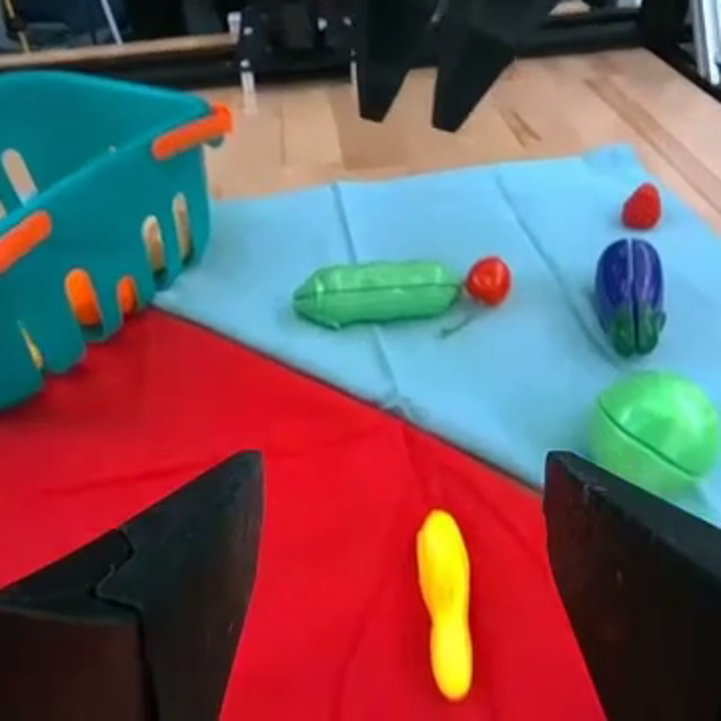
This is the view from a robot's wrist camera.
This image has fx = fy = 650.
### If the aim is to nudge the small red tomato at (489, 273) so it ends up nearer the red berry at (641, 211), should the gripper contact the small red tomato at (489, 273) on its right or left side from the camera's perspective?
Left.

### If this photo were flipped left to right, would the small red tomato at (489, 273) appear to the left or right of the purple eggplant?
Right.

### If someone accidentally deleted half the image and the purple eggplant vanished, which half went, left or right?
Right.

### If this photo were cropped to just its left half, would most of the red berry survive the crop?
No.

